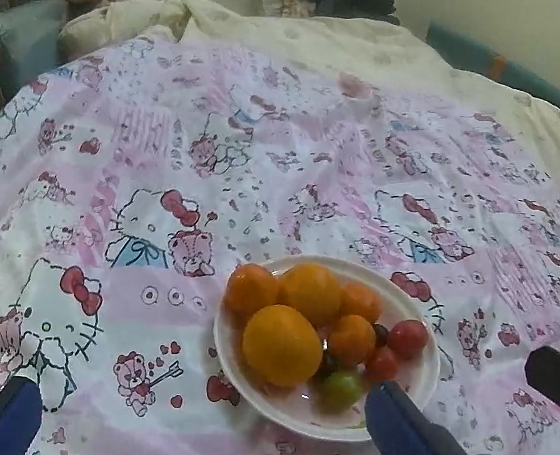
Compared to the spot at <99, 222>, how much farther from the lens is the spot at <30, 62> in cm?
=> 8.2
Compared to the spot at <366, 292>, how much farther from the lens is the spot at <222, 204> in cm?
=> 7.5
Compared to the spot at <145, 432>, how much farther from the lens is the spot at <140, 185> in cm?
=> 21.2
Along the viewing direction, how far away is the spot at <202, 160> in cm?
=> 50.7
How distant is the spot at <366, 292> from the spot at <30, 62> in cm?
=> 53.5
